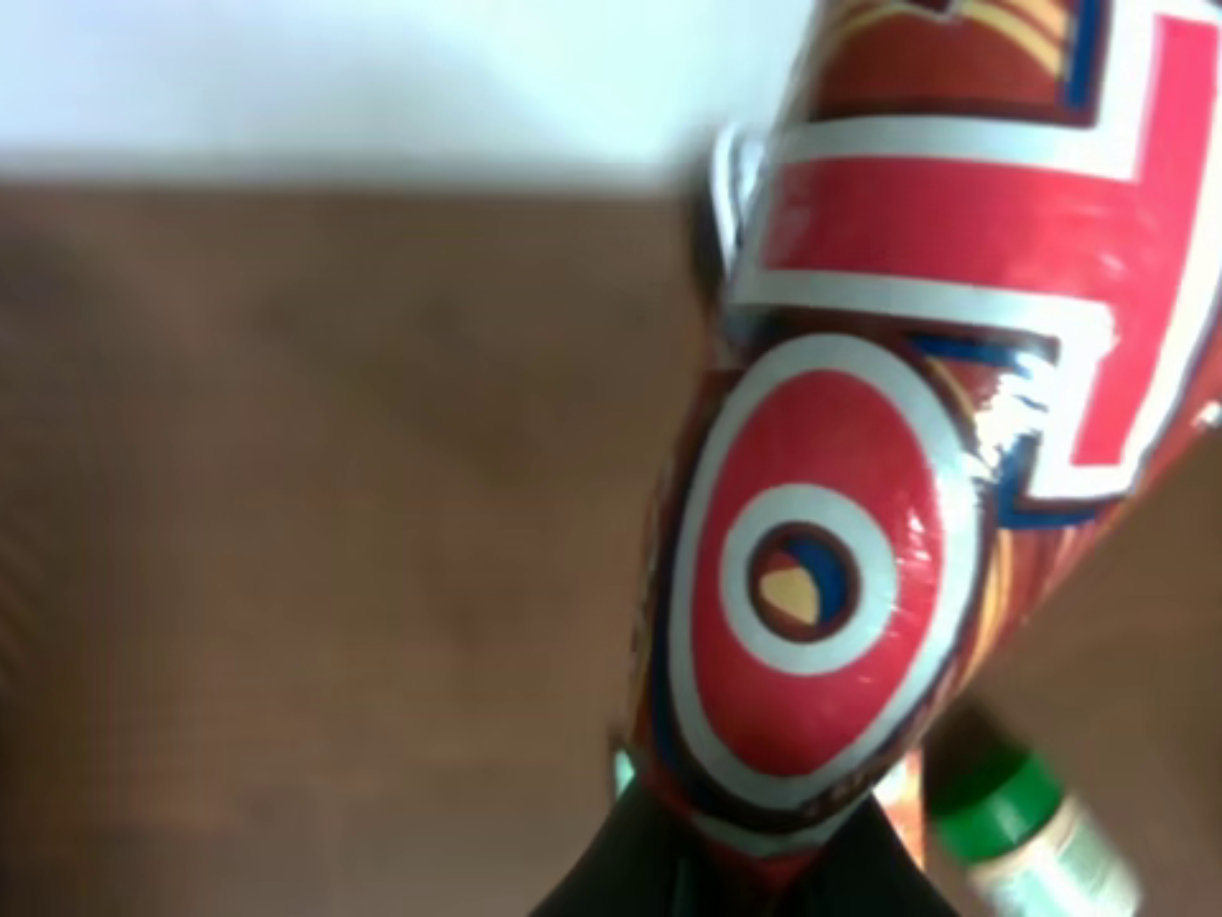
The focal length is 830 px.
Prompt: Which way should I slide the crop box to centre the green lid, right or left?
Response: right

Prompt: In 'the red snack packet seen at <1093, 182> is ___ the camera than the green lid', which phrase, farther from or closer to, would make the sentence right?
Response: closer to

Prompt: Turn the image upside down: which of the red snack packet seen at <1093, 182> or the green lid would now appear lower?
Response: the red snack packet

